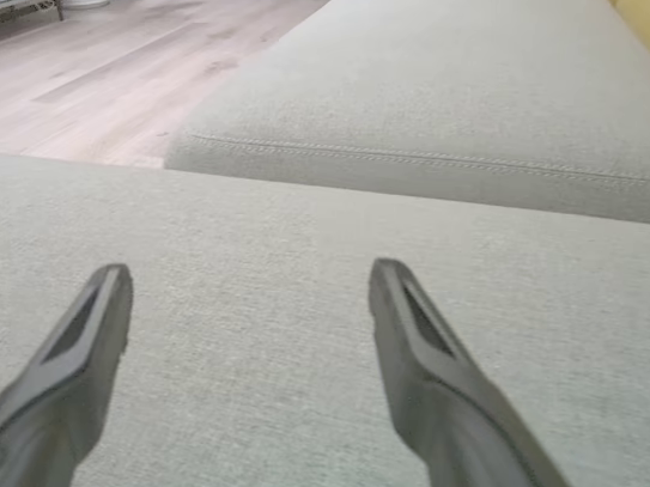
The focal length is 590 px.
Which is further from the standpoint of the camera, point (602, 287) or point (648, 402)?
point (602, 287)

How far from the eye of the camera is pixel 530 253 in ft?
1.10

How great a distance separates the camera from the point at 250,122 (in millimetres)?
616

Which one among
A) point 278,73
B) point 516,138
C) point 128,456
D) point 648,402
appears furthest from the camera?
point 278,73

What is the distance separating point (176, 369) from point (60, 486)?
17.3cm

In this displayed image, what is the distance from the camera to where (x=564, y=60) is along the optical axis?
28.44 inches

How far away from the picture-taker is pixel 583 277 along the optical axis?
1.033ft

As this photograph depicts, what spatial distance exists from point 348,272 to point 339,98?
36.5cm

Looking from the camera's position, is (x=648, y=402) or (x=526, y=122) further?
(x=526, y=122)

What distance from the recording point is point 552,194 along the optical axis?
0.54 metres

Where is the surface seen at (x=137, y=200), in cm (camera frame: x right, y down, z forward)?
(-12.9, -3.0, 39.3)

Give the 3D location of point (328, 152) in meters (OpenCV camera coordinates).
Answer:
(0.003, -0.090, 0.585)

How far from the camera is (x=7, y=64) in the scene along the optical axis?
218.0 centimetres

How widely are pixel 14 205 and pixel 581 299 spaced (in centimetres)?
35.1

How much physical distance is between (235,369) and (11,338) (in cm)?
11.0

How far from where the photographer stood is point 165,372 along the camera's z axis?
24.2 cm

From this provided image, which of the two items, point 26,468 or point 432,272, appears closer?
point 26,468

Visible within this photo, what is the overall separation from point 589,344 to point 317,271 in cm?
12.6

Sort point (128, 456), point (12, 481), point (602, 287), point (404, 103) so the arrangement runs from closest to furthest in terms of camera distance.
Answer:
point (12, 481), point (128, 456), point (602, 287), point (404, 103)

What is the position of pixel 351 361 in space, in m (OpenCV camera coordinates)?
(0.010, 0.049, 0.250)

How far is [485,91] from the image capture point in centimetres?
62.9

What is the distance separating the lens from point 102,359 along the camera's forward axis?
88 mm

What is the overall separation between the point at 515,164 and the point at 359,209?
0.736ft
